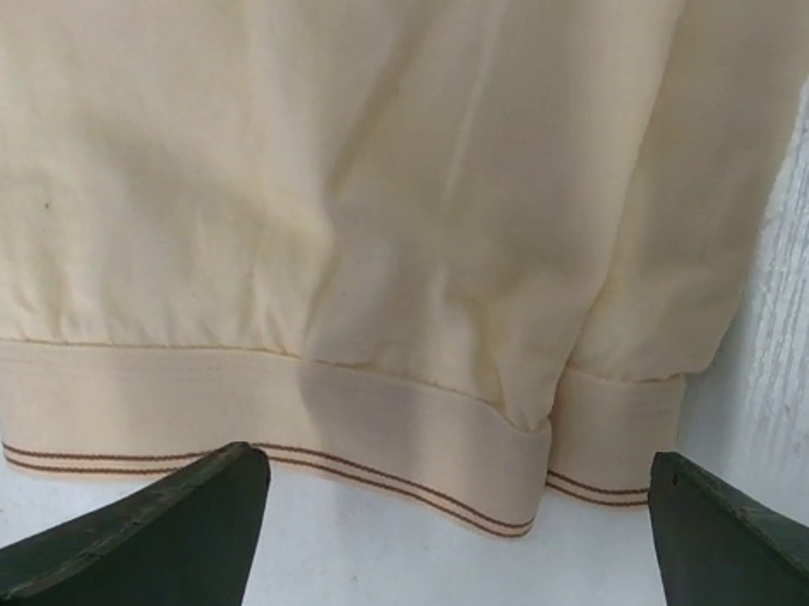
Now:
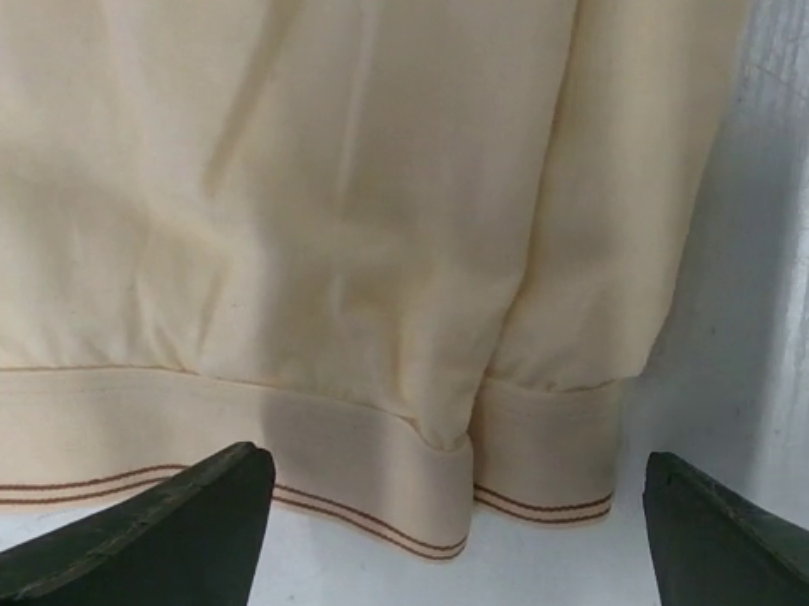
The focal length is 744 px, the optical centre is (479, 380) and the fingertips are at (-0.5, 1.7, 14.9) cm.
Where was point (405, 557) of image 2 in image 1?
[476, 535]
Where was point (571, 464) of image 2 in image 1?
[639, 450]
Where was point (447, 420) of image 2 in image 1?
[531, 404]
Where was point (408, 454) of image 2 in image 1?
[490, 436]
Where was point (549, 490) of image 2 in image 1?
[616, 474]
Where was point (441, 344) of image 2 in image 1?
[529, 337]
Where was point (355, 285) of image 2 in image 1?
[455, 280]
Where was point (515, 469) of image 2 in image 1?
[586, 454]
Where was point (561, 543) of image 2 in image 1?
[621, 525]
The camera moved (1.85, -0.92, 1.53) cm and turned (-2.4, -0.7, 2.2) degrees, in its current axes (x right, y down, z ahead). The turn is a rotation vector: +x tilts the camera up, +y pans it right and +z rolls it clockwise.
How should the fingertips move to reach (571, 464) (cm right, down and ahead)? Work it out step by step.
Same point in image 1: (639, 450)
Lens distortion: small
Corrected for the turn = (639, 450) rotated by (2.4, 0.7, -2.2) degrees = (650, 412)
Parallax in x = 650 − 571 = 79 px
Pixels from centre = 650 − 479 = 171 px
Depth = (focal length × move right − pixels from centre × move ahead) ÷ parallax = (744 × 1.85 − 171 × 1.53) ÷ 79 = (1376.4 − 261.63) ÷ 79 = 1114.77 ÷ 79 = 14.1 cm
Right of the camera = (x − centre x) × depth ÷ focal length = (571 − 479) × 14.1 ÷ 744 = 1.7 cm
Down from the camera = (y − centre y) × depth ÷ focal length = (464 − 380) × 14.1 ÷ 744 = 1.6 cm
Offset = (right, down, depth) − fingertips = (1.7, 1.6, 14.1) − (-0.5, 1.7, 14.9) = (2.2, -0.1, -0.8) cm
If I closed now, would that point be between the fingertips? maybe
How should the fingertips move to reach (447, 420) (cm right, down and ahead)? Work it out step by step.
Same point in image 1: (531, 404)
Lens distortion: small
Corrected for the turn = (531, 404) rotated by (2.4, 0.7, -2.2) degrees = (540, 371)
Parallax in x = 540 − 447 = 93 px
Pixels from centre = 540 − 479 = 61 px
Depth = (focal length × move right − pixels from centre × move ahead) ÷ parallax = (744 × 1.85 − 61 × 1.53) ÷ 93 = (1376.4 − 93.33) ÷ 93 = 1283.07 ÷ 93 = 13.8 cm
Right of the camera = (x − centre x) × depth ÷ focal length = (447 − 479) × 13.8 ÷ 744 = -0.6 cm
Down from the camera = (y − centre y) × depth ÷ focal length = (420 − 380) × 13.8 ÷ 744 = 0.7 cm
Offset = (right, down, depth) − fingertips = (-0.6, 0.7, 13.8) − (-0.5, 1.7, 14.9) = (-0.1, -1.0, -1.1) cm
If I closed now, would that point be between the fingertips? maybe
